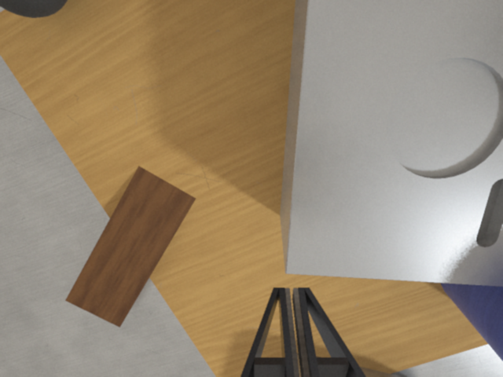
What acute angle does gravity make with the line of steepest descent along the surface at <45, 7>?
about 10°
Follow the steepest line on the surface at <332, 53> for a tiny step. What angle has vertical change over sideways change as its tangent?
about 0°
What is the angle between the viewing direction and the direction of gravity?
about 19°
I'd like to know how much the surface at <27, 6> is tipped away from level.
about 64°
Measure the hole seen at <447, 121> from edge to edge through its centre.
about 4.7 cm
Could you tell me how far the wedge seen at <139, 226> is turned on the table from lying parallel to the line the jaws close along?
about 58°
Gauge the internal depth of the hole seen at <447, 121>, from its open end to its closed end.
about 0.3 cm
